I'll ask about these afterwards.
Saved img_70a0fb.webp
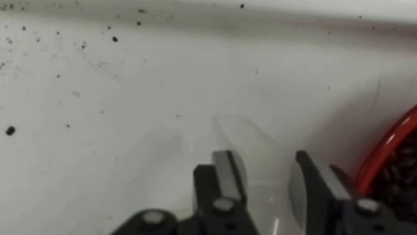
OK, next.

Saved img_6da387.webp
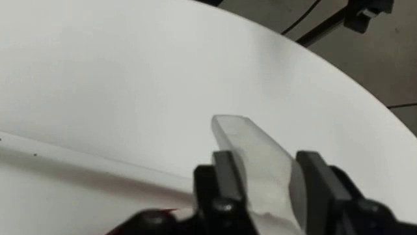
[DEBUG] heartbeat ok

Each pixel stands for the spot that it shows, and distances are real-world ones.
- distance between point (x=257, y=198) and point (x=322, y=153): 31.0 cm
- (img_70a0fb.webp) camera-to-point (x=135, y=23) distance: 21.7 cm
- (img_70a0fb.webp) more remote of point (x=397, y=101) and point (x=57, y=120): Point (x=397, y=101)
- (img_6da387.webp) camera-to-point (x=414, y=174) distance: 48.4 cm
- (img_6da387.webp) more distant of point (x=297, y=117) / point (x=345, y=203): Point (x=297, y=117)
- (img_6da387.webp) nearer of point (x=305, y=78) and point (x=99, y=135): Point (x=99, y=135)
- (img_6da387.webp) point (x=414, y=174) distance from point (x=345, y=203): 38.6 cm
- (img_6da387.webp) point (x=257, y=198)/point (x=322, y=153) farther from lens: Point (x=322, y=153)
